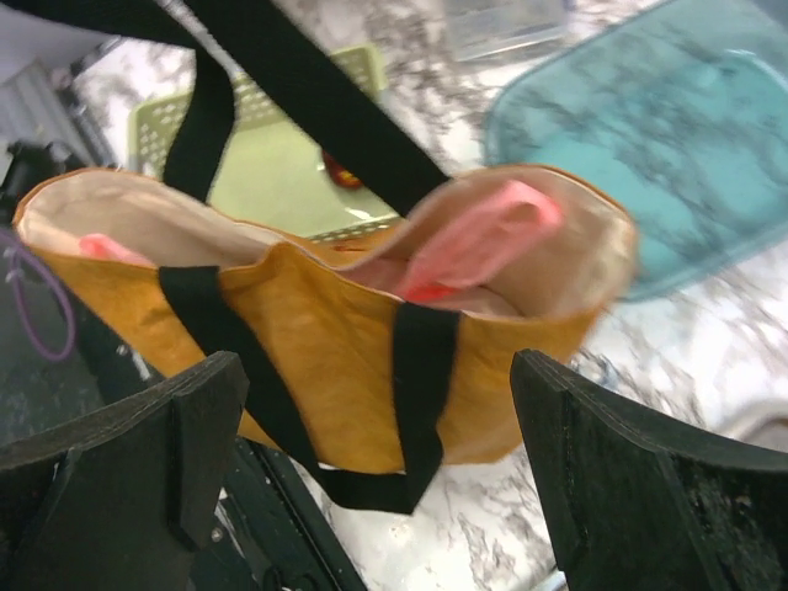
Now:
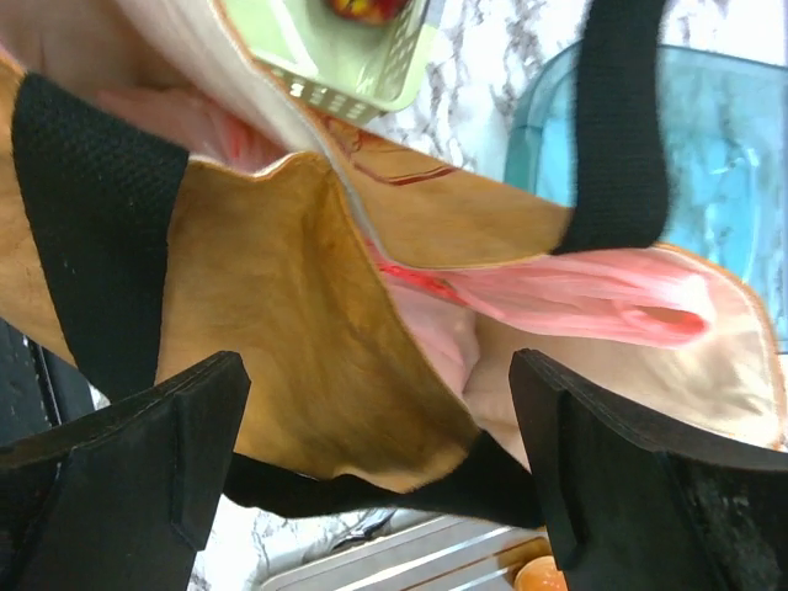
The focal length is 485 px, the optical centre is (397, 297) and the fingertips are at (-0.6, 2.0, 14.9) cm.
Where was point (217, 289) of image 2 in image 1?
[294, 343]
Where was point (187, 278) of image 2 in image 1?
[276, 343]
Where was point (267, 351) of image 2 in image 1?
[347, 374]
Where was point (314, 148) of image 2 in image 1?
[280, 240]
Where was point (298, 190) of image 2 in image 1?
[291, 265]
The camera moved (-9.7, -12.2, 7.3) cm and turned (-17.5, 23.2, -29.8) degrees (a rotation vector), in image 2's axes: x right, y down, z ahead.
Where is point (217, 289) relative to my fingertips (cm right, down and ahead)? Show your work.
Same point in image 1: (294, 343)
Lens distortion: small
Without the rotation = (294, 343) rotated by (17.5, -23.2, 29.8) degrees = (86, 60)
Shift in y = 60 − 289 = -229 px
Pixels from centre = 60 − 297 = -237 px
Depth = (focal length × move down − pixels from centre × move ahead) ÷ shift = (485 × (-12.2) − (-237) × 7.3) ÷ (-229) = (-5917 − (-1730.1)) ÷ (-229) = -4186.9 ÷ (-229) = 18.3 cm
Right of the camera = (x − centre x) × depth ÷ focal length = (217 − 397) × 18.3 ÷ 485 = -6.8 cm
Down from the camera = (y − centre y) × depth ÷ focal length = (289 − 297) × 18.3 ÷ 485 = -0.3 cm
From the fingertips = (right, down, depth) − fingertips = (-6.8, -0.3, 18.3) − (-0.6, 2.0, 14.9) = (-6.2, -2.3, 3.4) cm
Between the fingers? no
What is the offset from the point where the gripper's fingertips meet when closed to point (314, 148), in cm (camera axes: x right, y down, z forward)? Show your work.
Same point in image 1: (280, 240)
Lens distortion: small
Without the rotation = (280, 240) rotated by (17.5, -23.2, 29.8) degrees = (123, -77)
Shift in y = -77 − 148 = -225 px
Pixels from centre = -77 − 297 = -374 px
Depth = (focal length × move down − pixels from centre × move ahead) ÷ shift = (485 × (-12.2) − (-374) × 7.3) ÷ (-225) = (-5917 − (-2730.2)) ÷ (-225) = -3186.8 ÷ (-225) = 14.2 cm
Right of the camera = (x − centre x) × depth ÷ focal length = (314 − 397) × 14.2 ÷ 485 = -2.4 cm
Down from the camera = (y − centre y) × depth ÷ focal length = (148 − 297) × 14.2 ÷ 485 = -4.4 cm
From the fingertips = (right, down, depth) − fingertips = (-2.4, -4.4, 14.2) − (-0.6, 2.0, 14.9) = (-1.8, -6.4, -0.7) cm
Between the fingers? no
